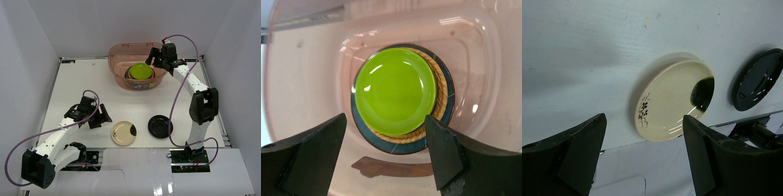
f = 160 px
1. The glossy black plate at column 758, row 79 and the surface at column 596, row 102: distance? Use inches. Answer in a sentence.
The straight-line distance between the glossy black plate at column 758, row 79 and the surface at column 596, row 102 is 14.3 inches.
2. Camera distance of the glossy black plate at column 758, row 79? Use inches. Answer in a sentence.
The picture puts the glossy black plate at column 758, row 79 at a depth of 14.6 inches.
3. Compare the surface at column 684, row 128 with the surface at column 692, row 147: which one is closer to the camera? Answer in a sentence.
Of the two, the surface at column 684, row 128 and the surface at column 692, row 147, the one nearest the camera is the surface at column 692, row 147.
